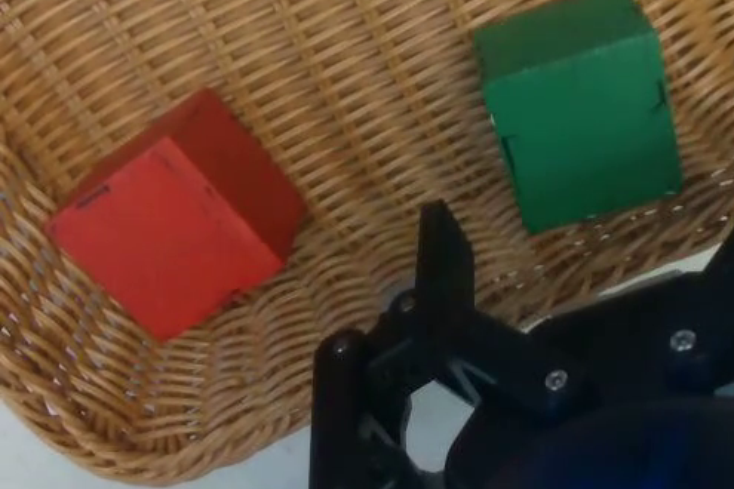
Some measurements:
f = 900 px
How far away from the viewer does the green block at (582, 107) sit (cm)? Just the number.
25.2

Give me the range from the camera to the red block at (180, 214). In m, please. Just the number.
0.258

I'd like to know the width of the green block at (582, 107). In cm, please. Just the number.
4.8

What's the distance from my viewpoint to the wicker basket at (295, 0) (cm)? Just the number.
28.6

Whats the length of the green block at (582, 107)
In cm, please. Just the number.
7.0

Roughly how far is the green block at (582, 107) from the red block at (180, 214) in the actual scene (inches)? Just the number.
4.6

